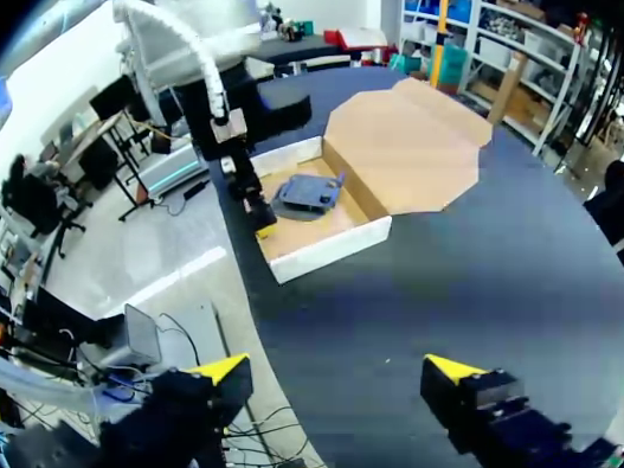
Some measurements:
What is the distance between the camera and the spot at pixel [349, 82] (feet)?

2.2

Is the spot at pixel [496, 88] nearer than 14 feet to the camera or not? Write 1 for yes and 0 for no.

1

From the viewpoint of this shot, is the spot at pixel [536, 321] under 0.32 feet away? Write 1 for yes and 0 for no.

0

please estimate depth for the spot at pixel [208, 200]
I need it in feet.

5.1

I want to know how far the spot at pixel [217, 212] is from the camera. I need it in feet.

4.8

